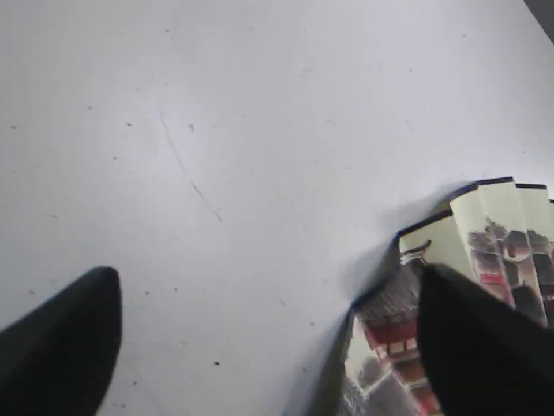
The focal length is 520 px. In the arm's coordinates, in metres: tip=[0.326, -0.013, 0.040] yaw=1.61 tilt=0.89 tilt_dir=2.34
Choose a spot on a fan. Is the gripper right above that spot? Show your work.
Fan: at (508, 230)
Where the gripper would land: (130, 299)
Error right in the image ~ 0.295 m
Error up in the image ~ 0.039 m
Image right, in the arm's axes = (cos(yaw), sin(yaw)) = (cos(1.61), sin(1.61)) = (-0.039, 0.999)
Image up, in the arm's axes = (-sin(yaw), cos(yaw)) = (-0.999, -0.039)
Move = error right * image right + error up * image up = 0.295 * (-0.039, 0.999) + 0.039 * (-0.999, -0.039) = (-0.050, 0.293) m
New position = tip + move = (0.326, -0.013) + (-0.050, 0.293) = (0.276, 0.280) m
Length of the move = sqrt((-0.050)**2 + 0.293**2) = 0.297 m
Lined up (within 0.02 m)? 0.297 >= 0.02, so no
